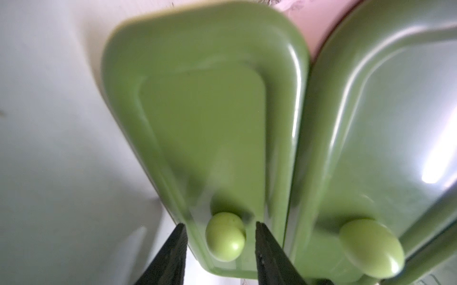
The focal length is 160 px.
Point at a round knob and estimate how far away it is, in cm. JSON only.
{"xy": [372, 246], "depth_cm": 7.5}
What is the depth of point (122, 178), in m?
0.067
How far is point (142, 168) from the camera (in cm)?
7.8
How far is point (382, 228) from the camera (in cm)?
7.9
